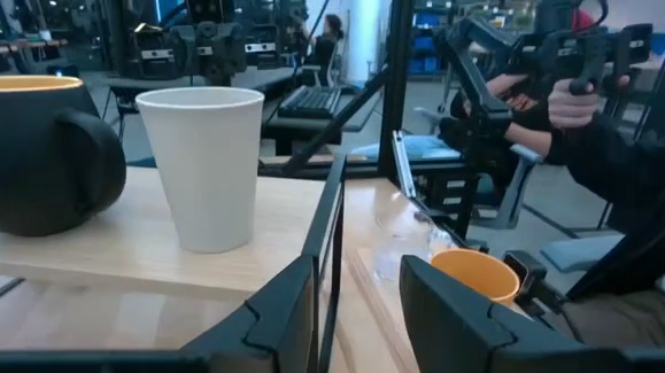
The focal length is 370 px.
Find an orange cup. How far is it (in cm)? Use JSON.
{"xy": [476, 269], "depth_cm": 36.5}
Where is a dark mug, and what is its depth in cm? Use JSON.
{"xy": [39, 156], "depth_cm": 23.9}
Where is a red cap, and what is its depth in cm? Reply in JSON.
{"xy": [582, 21], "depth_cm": 61.7}
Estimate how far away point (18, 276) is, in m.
0.25
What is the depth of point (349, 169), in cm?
85.4
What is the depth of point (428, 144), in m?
1.02
